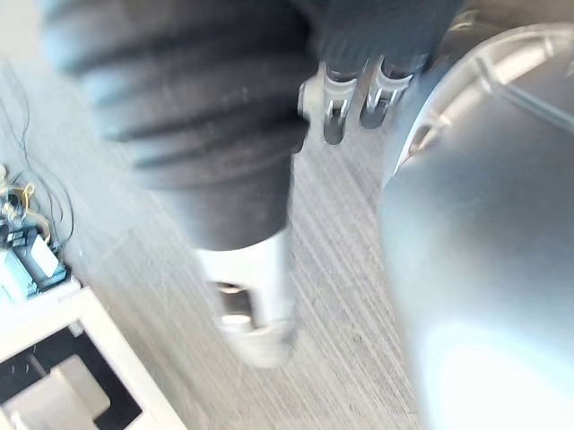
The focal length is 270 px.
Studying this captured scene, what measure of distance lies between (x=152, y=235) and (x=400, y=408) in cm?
92.2

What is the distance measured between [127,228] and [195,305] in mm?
378

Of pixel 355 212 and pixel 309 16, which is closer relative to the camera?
pixel 309 16

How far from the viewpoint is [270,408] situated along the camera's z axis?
0.92m

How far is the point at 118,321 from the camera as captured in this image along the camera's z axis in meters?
1.16

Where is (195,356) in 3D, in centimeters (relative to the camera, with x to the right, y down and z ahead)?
(-31.9, 49.0, 101.0)

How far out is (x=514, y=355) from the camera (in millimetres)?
127

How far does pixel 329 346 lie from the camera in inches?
30.32

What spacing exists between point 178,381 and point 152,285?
0.41 meters

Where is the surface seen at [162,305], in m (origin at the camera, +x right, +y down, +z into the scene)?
(-0.442, 0.303, 1.018)

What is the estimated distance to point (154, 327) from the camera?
107.1cm

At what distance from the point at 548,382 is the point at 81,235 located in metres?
1.39

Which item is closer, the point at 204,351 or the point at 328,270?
the point at 328,270

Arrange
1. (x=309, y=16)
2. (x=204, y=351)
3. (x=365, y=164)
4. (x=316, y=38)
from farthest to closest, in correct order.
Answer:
1. (x=204, y=351)
2. (x=365, y=164)
3. (x=316, y=38)
4. (x=309, y=16)

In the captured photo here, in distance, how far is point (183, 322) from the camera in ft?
3.26

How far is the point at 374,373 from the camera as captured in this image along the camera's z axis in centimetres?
73.5

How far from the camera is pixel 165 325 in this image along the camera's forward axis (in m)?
1.04

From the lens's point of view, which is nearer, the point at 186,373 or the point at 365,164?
the point at 365,164

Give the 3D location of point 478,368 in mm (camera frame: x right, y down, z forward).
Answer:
(101, 74, 140)

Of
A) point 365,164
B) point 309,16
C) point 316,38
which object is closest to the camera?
point 309,16

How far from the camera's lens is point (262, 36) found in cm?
9.6

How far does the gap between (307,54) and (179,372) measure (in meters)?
1.24

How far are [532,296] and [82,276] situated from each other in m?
1.47
